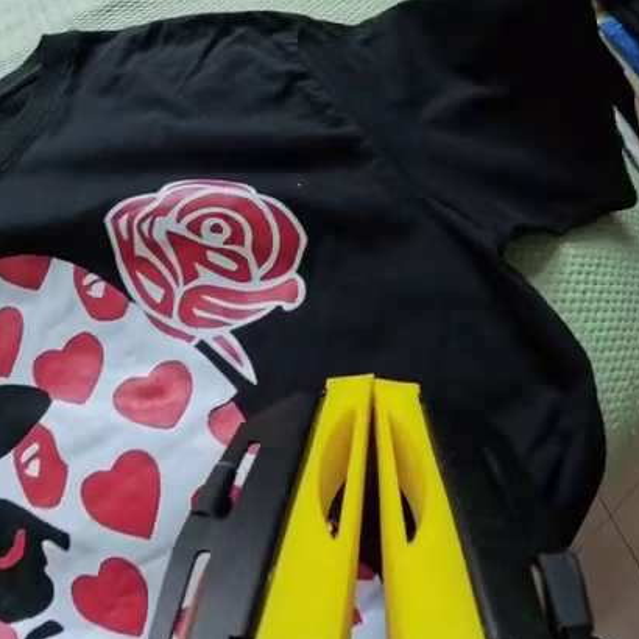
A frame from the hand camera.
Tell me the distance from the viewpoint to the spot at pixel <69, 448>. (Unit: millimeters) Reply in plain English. Maybe 202 mm.
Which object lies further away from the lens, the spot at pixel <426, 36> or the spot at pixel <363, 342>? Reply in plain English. That would be the spot at pixel <426, 36>.
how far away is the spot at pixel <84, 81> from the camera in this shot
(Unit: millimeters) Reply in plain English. Its depth is about 309 mm.
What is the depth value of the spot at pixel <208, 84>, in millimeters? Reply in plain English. Approximately 308 mm.
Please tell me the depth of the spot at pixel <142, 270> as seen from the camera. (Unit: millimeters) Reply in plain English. Roughly 250 mm.
